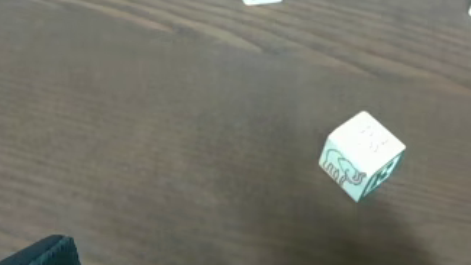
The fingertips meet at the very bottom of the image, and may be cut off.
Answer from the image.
Should the hand be moved left or right to match up with the cube near (361,155)? Answer: Right
If we only count the gripper's forward direction, how far is the cube near (361,155) from the fingertips? Answer: About 0.127 metres
